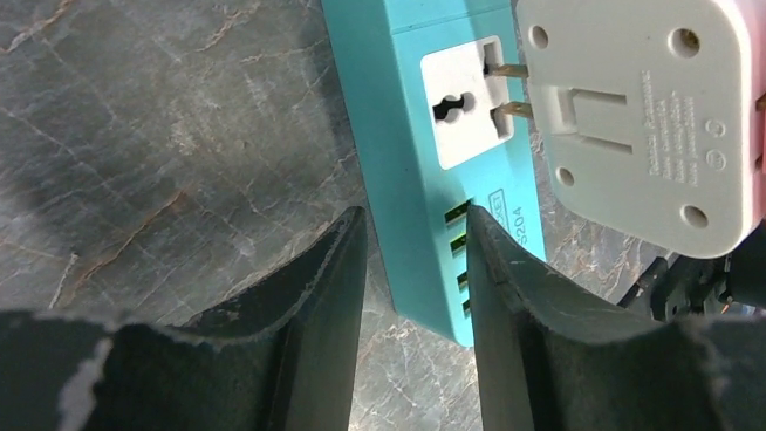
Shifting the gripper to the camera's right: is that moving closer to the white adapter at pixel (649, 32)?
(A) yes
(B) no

(A)

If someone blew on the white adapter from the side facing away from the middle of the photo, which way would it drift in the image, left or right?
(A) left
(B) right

(A)

